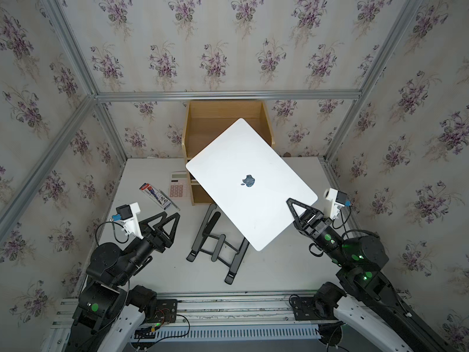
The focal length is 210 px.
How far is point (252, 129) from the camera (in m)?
0.597
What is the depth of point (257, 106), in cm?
88.9
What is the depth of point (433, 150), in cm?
69.6
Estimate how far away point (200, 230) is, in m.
0.876
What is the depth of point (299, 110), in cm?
106.8
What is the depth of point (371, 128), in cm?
96.0
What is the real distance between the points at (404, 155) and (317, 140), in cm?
43.6
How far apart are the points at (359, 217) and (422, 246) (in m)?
0.315
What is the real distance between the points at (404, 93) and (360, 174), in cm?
38.2
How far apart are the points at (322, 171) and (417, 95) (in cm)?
51.1
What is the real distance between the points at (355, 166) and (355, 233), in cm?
32.9
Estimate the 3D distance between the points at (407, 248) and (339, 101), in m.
0.675
